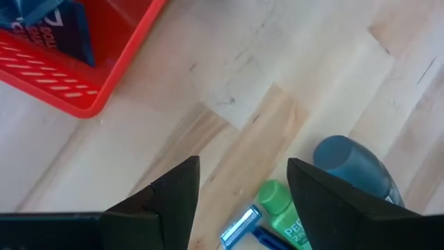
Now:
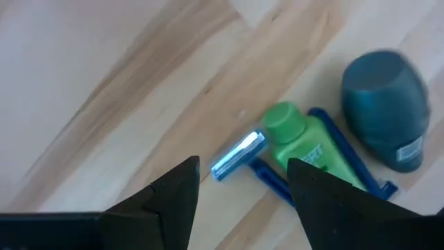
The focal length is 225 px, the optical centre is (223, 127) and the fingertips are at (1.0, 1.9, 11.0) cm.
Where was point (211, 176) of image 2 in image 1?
[222, 246]
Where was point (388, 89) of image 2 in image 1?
[347, 164]
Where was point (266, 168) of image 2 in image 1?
[266, 234]
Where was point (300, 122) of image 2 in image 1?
[285, 196]
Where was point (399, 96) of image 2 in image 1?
[357, 168]
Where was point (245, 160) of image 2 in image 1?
[249, 229]
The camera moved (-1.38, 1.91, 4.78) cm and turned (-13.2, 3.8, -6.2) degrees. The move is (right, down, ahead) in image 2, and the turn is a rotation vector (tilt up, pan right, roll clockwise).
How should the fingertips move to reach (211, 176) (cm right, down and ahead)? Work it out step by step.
Match in image 1: (222, 246)
Lens distortion: small
Corrected for the turn = (222, 246) rotated by (13.2, -3.8, 6.2) degrees = (199, 185)
Shift in x = 199 - 211 = -12 px
Pixels from centre = 199 - 223 = -24 px
Depth = (focal length · move right - pixels from centre · move ahead) / shift = (225 · (-1.38) - (-24) · 4.78) / (-12) = (-310.5 - (-114.72)) / (-12) = -195.78 / (-12) = 16.3 cm
Right of the camera = (x - centre x) · depth / focal length = (211 - 223) · 16.3 / 225 = -0.9 cm
Down from the camera = (y - centre y) · depth / focal length = (176 - 127) · 16.3 / 225 = 3.5 cm
Offset = (right, down, depth) - fingertips = (-0.9, 3.5, 16.3) - (1.0, 1.9, 11.0) = (-1.9, 1.6, 5.3) cm
Would the fingertips close on that exact spot? no
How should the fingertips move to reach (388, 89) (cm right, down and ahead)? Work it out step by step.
Match in image 1: (347, 164)
Lens distortion: small
Corrected for the turn = (347, 164) rotated by (13.2, -3.8, 6.2) degrees = (325, 123)
Shift in x = 325 - 388 = -63 px
Pixels from centre = 325 - 223 = 102 px
Depth = (focal length · move right - pixels from centre · move ahead) / shift = (225 · (-1.38) - 102 · 4.78) / (-63) = (-310.5 - 487.56) / (-63) = -798.06 / (-63) = 12.7 cm
Right of the camera = (x - centre x) · depth / focal length = (388 - 223) · 12.7 / 225 = 9.3 cm
Down from the camera = (y - centre y) · depth / focal length = (89 - 127) · 12.7 / 225 = -2.1 cm
Offset = (right, down, depth) - fingertips = (9.3, -2.1, 12.7) - (1.0, 1.9, 11.0) = (8.3, -4.0, 1.7) cm
Would the fingertips close on that exact spot? no
